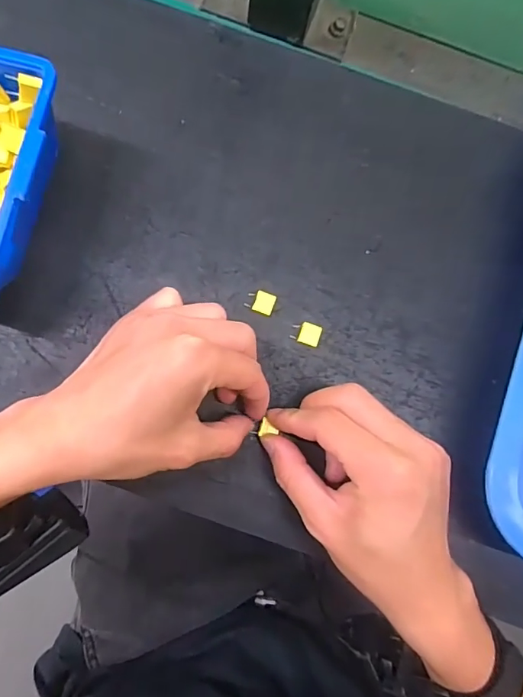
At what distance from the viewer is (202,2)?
1.067ft

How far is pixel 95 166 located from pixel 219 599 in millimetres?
385

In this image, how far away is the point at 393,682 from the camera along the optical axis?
0.926 feet

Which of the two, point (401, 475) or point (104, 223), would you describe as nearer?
point (401, 475)

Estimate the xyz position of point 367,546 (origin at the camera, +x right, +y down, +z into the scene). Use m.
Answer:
(0.053, 0.104, 0.243)

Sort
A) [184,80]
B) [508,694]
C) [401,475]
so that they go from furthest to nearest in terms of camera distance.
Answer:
[184,80] > [508,694] > [401,475]

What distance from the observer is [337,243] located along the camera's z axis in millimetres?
322

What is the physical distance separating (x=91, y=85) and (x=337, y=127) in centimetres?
16.7

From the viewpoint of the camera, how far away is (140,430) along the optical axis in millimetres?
221

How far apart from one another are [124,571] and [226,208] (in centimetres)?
32.9

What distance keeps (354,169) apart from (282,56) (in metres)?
0.090

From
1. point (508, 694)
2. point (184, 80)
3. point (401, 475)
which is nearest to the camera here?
point (401, 475)

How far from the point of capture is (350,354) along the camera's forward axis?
1.025 ft

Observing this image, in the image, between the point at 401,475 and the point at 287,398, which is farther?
the point at 287,398

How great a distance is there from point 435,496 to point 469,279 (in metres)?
0.152

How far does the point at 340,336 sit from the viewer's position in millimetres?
312

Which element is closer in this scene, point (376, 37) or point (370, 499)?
point (370, 499)

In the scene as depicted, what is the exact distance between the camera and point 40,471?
212mm

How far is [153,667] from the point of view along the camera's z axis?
15.46 inches

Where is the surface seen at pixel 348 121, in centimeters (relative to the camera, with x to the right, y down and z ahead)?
(5.5, -15.1, 33.0)

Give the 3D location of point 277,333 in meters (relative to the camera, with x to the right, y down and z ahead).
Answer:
(0.008, -0.008, 0.306)

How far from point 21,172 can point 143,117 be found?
4.35 inches

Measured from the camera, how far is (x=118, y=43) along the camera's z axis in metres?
0.314
